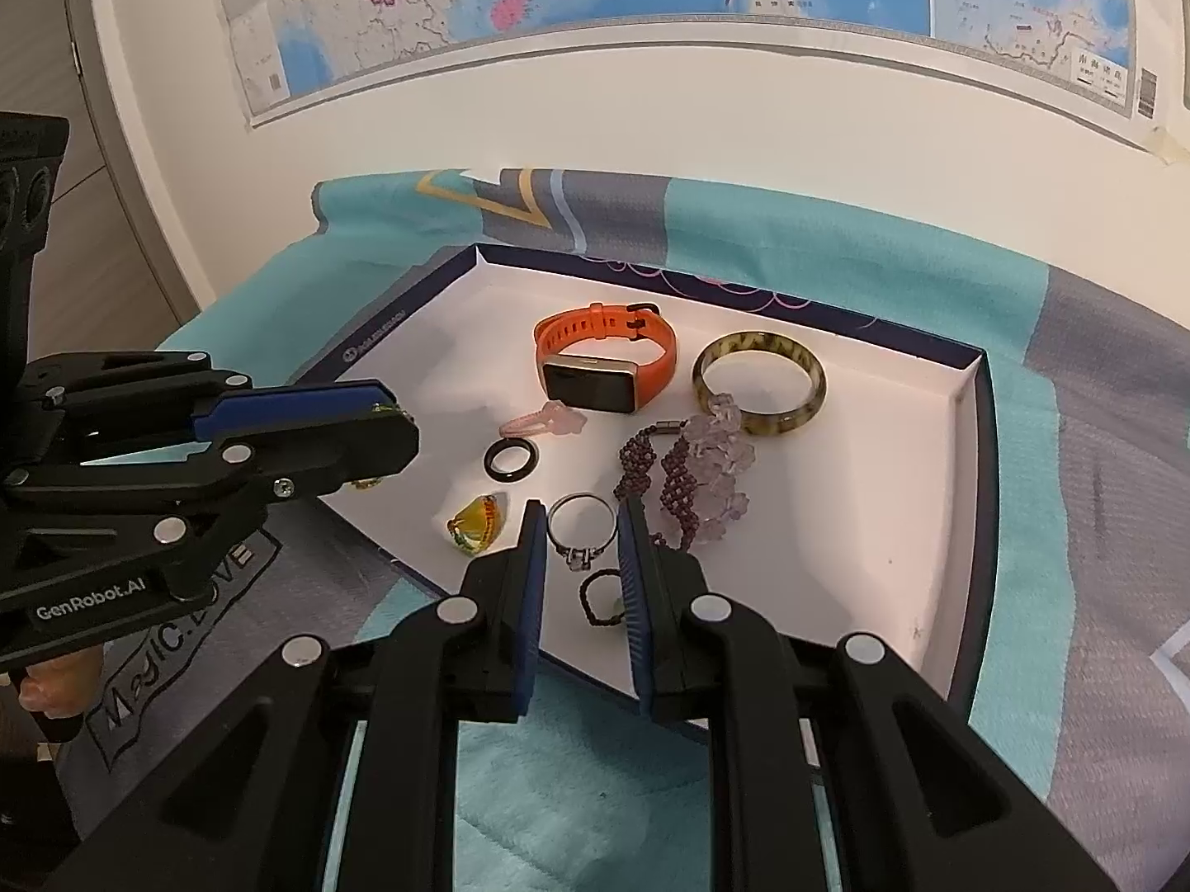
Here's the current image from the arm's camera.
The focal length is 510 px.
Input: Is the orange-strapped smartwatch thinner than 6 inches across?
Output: yes
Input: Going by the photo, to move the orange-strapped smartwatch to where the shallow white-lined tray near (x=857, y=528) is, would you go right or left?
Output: right
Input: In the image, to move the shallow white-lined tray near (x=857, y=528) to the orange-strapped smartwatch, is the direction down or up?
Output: up
